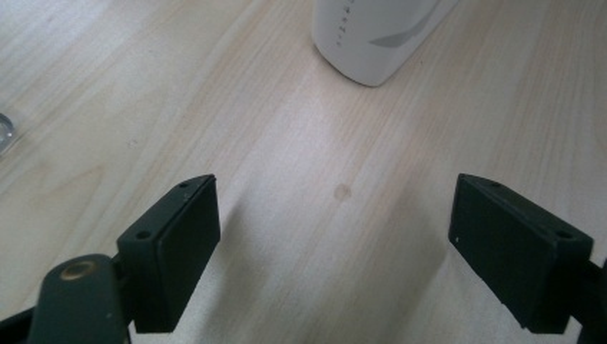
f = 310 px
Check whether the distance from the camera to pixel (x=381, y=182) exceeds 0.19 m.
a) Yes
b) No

b)

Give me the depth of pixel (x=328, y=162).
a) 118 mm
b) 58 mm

a)

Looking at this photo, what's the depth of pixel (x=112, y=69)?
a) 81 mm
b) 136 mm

b)

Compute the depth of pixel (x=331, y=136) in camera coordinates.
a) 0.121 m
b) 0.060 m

a)

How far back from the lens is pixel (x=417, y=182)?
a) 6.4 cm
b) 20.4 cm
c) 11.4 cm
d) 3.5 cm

c)

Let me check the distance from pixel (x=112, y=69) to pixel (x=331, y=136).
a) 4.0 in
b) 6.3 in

a)

